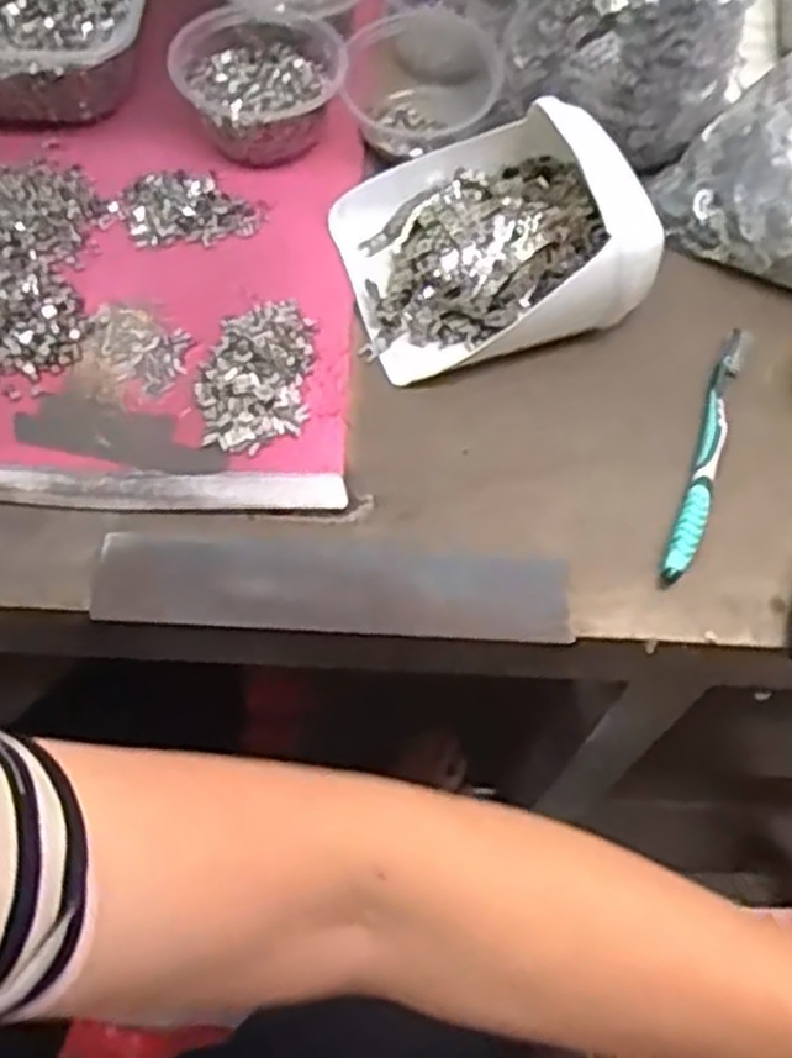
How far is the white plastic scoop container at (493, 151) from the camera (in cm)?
60.6
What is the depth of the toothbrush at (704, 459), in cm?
57.1
